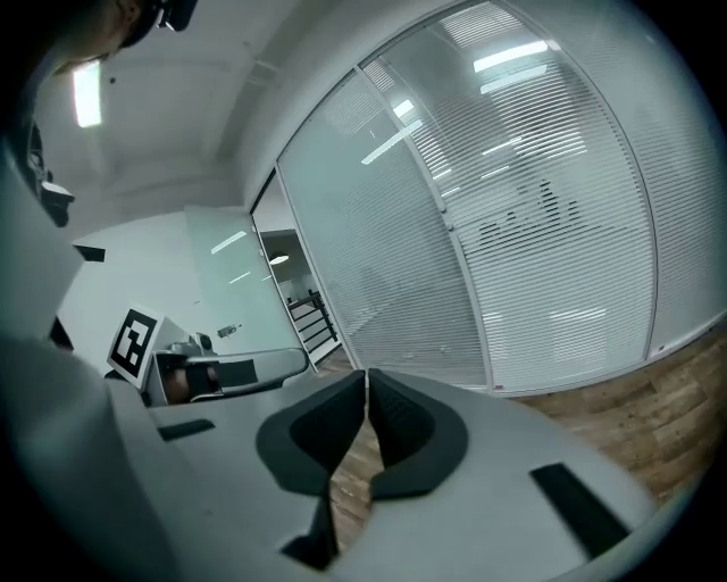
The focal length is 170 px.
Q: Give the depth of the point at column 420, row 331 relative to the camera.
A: approx. 106.5 centimetres
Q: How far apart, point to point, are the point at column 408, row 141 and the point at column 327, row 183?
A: approx. 63.2 centimetres
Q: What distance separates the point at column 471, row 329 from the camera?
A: approx. 86.8 centimetres
